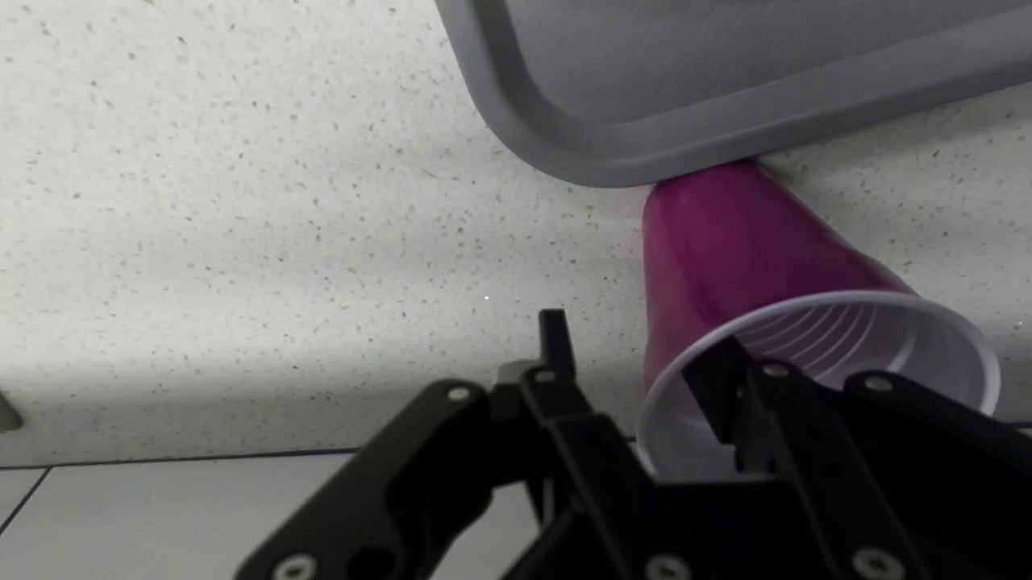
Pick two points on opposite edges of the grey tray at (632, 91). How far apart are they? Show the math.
Real span: about 17.9 cm
Opposite edges: (471, 93), (980, 93)
Span in the image = 980 - 471 = 509 px
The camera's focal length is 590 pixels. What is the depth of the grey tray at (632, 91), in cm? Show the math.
Depth = focal length * real span / span in the image = 590 * 17.9 / 509 = 20.7 cm
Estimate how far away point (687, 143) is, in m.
0.22
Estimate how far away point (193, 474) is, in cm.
35.5
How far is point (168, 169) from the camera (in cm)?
24.8
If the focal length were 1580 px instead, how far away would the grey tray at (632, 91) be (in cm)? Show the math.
Depth = focal length * real span / span in the image = 1580 * 17.9 / 509 = 55.6 cm
